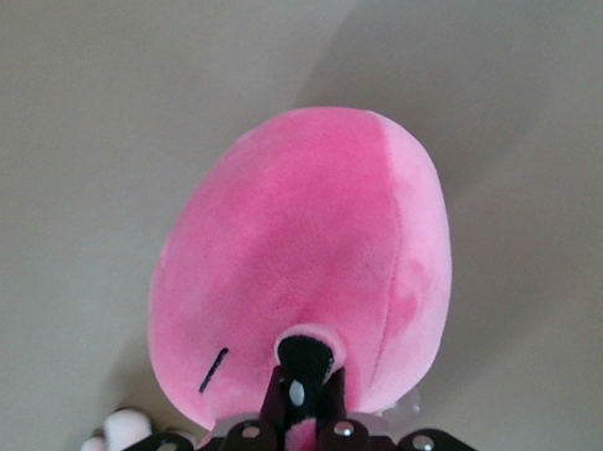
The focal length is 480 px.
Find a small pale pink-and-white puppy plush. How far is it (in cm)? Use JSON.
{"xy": [314, 231], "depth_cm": 16.4}
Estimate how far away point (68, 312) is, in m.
0.438
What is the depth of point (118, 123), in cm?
36.8
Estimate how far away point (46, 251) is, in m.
0.413
